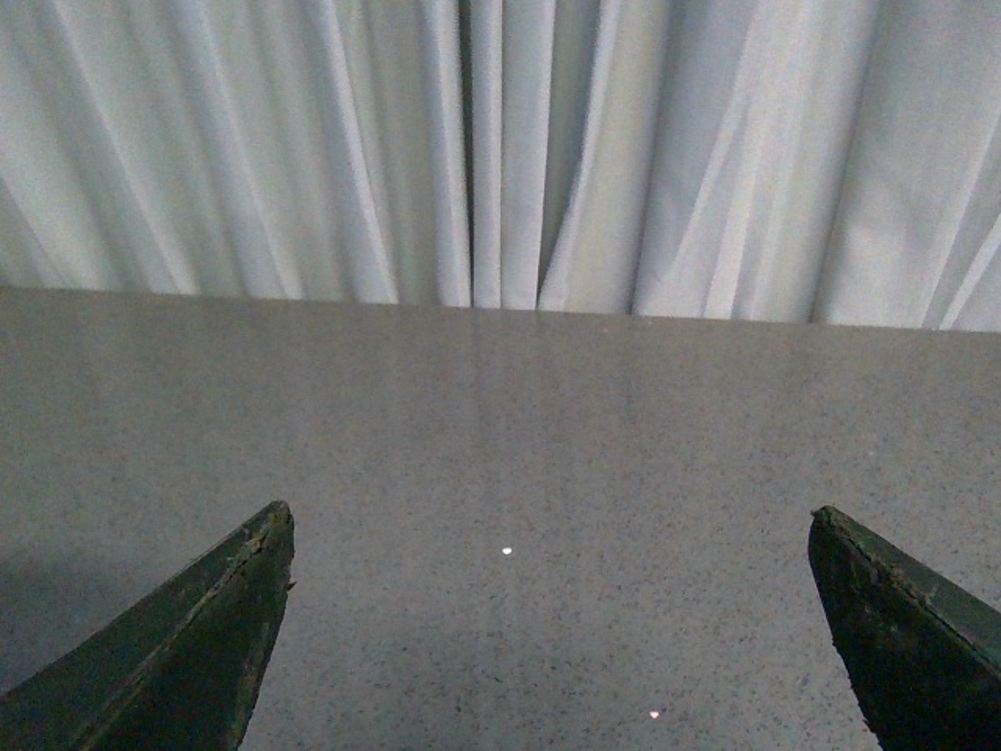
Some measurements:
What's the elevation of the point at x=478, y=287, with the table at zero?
2.3 cm
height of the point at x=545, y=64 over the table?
24.6 cm
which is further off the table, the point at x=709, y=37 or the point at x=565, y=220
The point at x=709, y=37
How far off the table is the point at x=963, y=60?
24.7 cm
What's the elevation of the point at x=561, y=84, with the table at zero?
22.8 cm
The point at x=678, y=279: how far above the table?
5.0 cm
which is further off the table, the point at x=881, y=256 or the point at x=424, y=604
The point at x=881, y=256
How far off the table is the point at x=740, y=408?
0.0 cm
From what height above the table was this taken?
30.2 cm
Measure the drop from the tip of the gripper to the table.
22.9 cm
